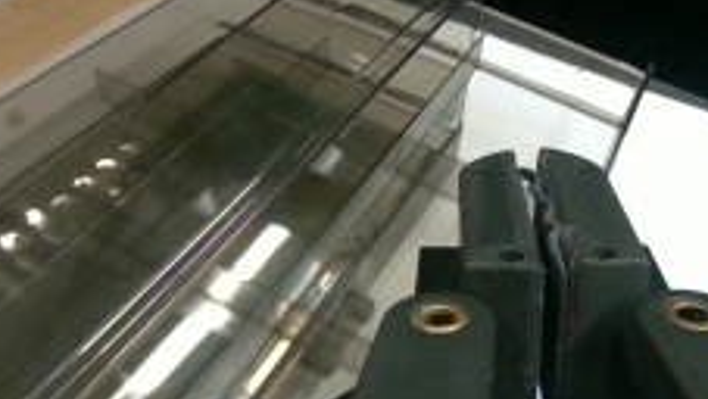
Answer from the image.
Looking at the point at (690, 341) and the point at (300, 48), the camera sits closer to the point at (690, 341).
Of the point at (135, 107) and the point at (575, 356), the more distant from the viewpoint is the point at (135, 107).
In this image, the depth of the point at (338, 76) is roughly 31.0 centimetres.
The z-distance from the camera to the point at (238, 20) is 32.9 centimetres.
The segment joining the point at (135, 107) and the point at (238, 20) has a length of 6.3 centimetres.
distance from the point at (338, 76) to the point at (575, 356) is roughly 24.6 centimetres
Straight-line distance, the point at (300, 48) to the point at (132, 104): 7.6 centimetres.
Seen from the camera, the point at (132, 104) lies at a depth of 30.9 centimetres.
